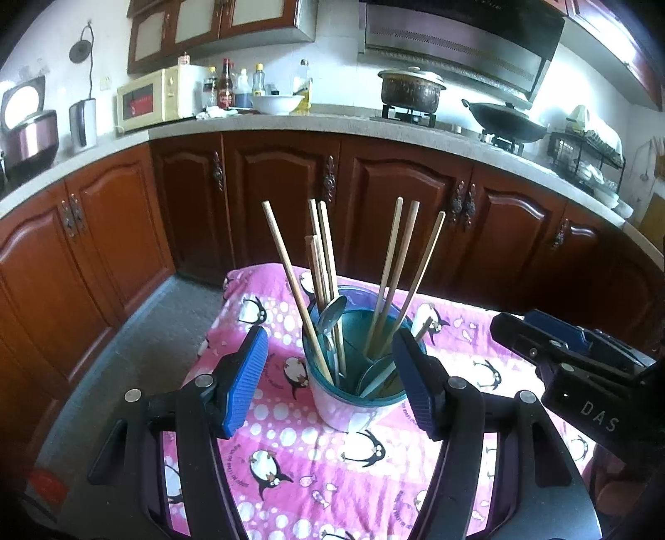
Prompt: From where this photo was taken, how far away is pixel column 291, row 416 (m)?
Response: 0.268 m

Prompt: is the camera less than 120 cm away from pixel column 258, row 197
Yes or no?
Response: Yes

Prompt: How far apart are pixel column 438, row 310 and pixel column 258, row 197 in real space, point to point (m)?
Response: 0.687 m

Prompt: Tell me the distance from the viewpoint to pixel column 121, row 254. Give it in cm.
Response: 77.0 cm

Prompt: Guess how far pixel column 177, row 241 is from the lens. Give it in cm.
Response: 102.8 cm

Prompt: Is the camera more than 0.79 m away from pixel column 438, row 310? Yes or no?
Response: No

